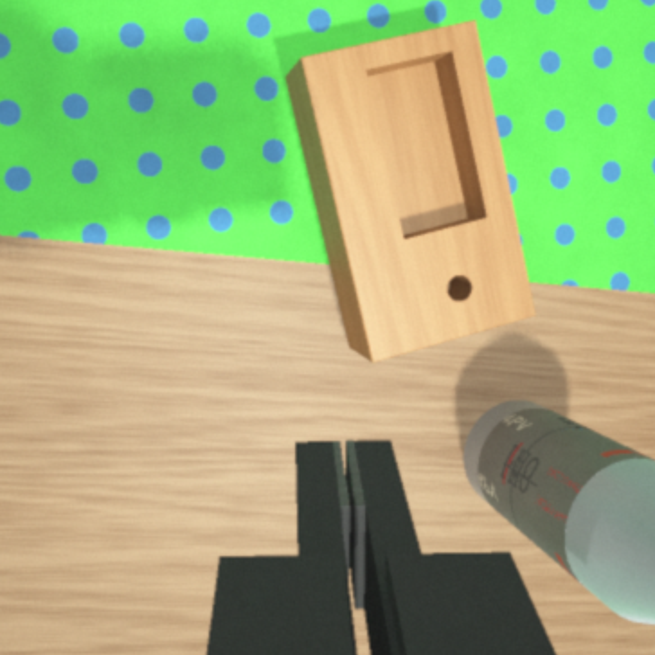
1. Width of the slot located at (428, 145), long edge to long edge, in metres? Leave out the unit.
0.037
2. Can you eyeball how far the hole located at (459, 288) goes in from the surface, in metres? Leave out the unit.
0.022
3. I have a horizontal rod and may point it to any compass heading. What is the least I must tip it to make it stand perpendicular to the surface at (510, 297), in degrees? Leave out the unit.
90
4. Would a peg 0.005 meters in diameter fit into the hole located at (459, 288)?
Yes.
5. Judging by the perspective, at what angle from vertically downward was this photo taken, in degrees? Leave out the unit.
16
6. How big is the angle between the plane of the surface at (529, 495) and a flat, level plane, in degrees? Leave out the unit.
90
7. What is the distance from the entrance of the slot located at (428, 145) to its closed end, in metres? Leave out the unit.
0.018
